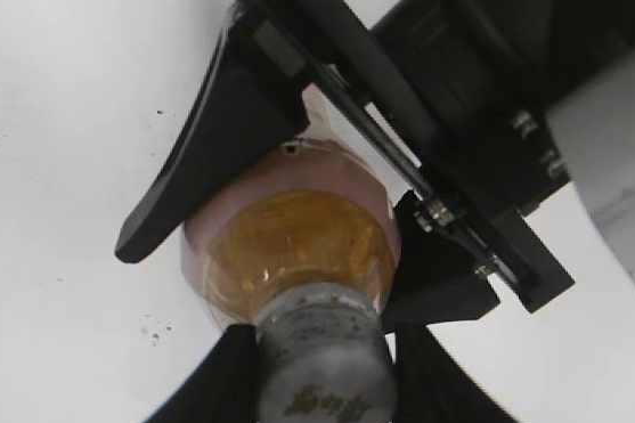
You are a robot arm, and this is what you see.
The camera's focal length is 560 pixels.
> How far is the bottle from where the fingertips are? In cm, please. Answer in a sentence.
The bottle sits 2.7 centimetres from the gripper's fingertips.
